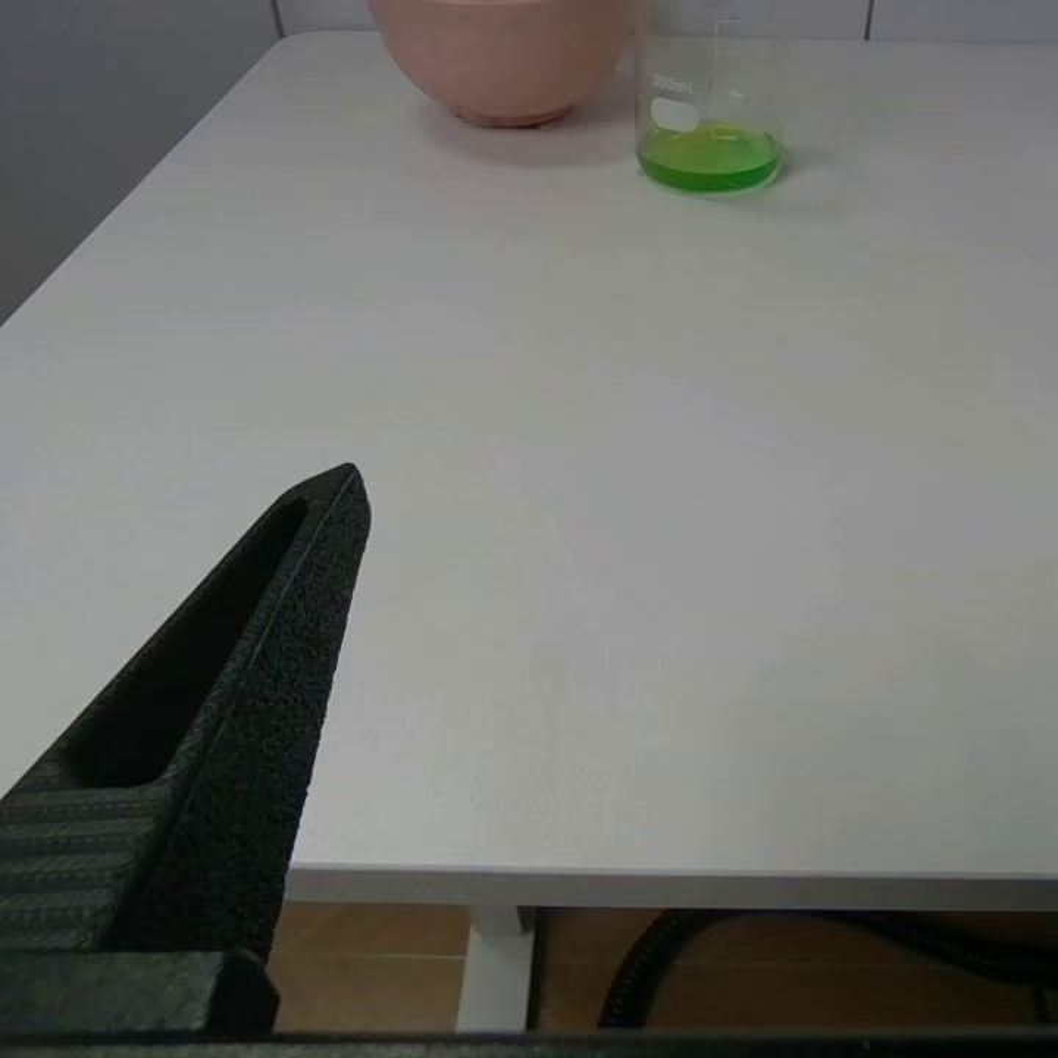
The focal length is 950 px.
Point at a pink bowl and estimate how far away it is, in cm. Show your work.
Position in the image: (509, 56)
Opposite edges: (397, 63), (614, 63)
Span in pixels = 614 - 397 = 217 px
Actual span: about 11.4 cm
Depth = focal length * actual span / span in pixels = 950 * 11.4 / 217 = 49.9 cm
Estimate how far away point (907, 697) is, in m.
0.255
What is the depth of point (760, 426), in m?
0.336
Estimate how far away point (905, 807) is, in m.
0.231
